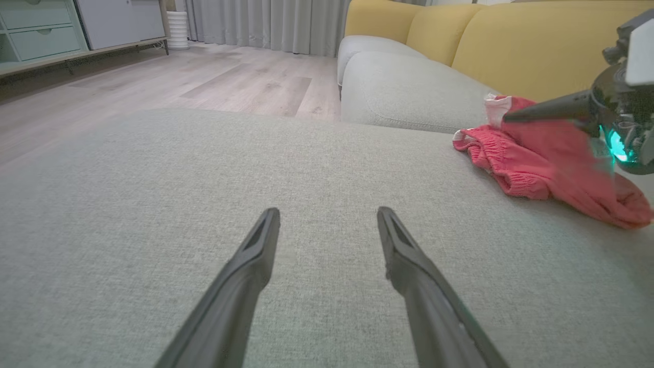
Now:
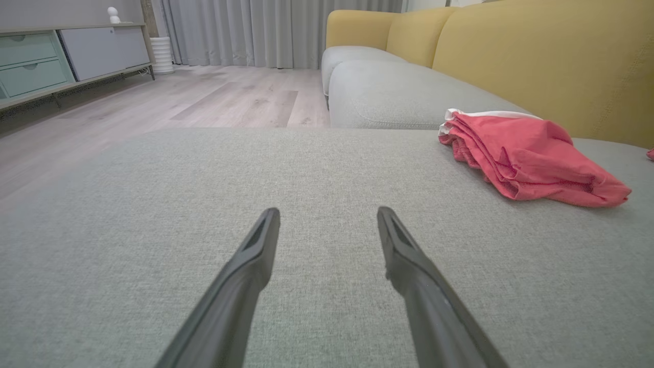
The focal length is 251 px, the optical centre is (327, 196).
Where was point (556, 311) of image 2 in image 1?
[557, 353]
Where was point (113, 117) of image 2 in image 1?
[123, 89]
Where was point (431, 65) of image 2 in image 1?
[451, 64]
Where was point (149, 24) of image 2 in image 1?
out of view
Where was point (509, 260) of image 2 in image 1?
[512, 289]
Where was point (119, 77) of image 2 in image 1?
[133, 49]
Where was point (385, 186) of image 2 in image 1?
[387, 193]
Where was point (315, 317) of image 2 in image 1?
[292, 335]
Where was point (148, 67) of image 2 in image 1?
[163, 41]
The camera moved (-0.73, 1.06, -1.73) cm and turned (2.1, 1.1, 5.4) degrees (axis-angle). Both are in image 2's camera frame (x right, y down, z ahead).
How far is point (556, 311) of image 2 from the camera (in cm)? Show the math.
Same point in image 1: (557, 353)
Lens distortion: too large to triangulate
Estimated depth ~ 16.1 cm
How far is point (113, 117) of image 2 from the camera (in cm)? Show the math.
Same point in image 1: (123, 89)
Lens distortion: too large to triangulate
Estimated depth ~ 153.9 cm
